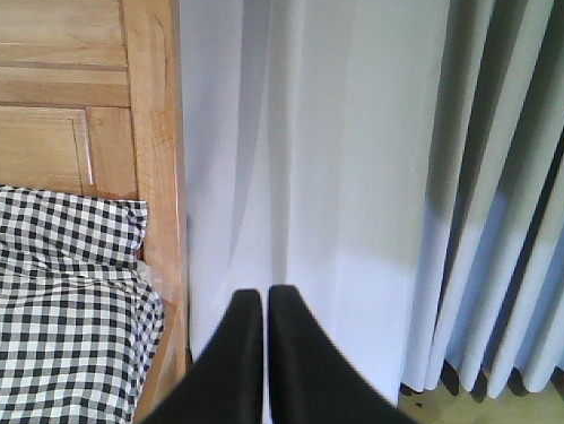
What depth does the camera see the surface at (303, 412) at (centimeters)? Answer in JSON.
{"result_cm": 7.5}
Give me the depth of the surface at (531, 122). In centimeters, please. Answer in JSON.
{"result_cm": 102.6}
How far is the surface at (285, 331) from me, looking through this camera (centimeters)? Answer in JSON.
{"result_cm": 9.7}
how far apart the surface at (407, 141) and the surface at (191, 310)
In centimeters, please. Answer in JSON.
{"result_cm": 47.4}
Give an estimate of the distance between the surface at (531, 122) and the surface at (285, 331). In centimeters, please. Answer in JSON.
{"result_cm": 104.6}
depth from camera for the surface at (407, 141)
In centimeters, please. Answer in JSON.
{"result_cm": 90.3}
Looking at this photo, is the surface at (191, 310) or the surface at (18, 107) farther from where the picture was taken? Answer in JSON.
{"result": "surface at (191, 310)"}
